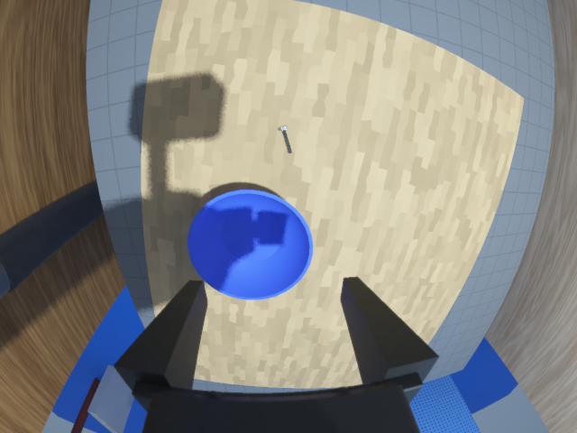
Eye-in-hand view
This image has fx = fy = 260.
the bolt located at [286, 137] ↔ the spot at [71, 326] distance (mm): 645
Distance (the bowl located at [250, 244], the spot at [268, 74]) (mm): 154
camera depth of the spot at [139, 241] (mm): 241
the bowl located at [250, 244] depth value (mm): 244
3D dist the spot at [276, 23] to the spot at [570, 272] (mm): 590
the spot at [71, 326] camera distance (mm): 425
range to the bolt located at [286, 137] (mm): 207
